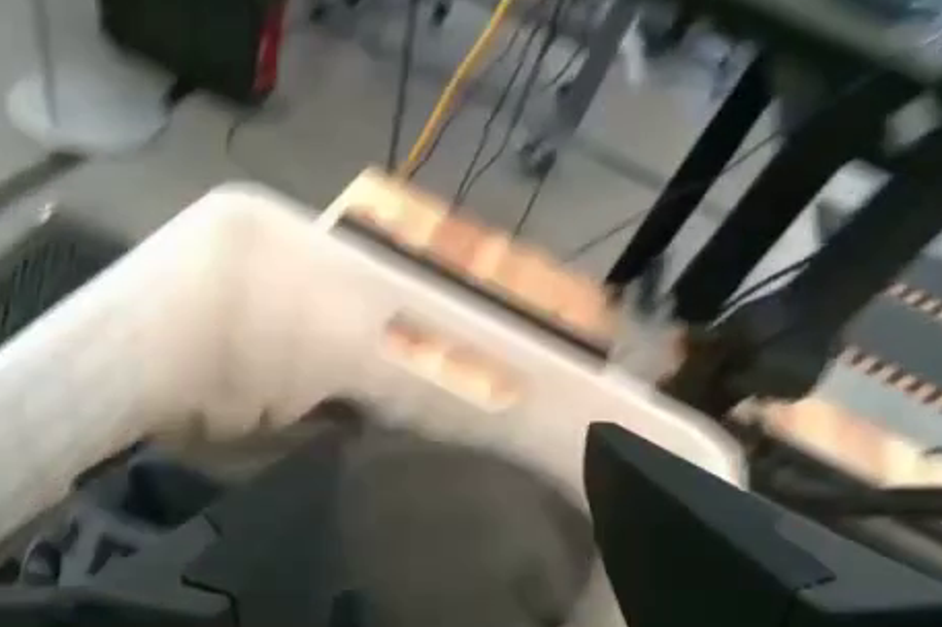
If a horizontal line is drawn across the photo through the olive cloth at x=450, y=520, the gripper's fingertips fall above it.
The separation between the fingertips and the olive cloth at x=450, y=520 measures 19.8 cm.
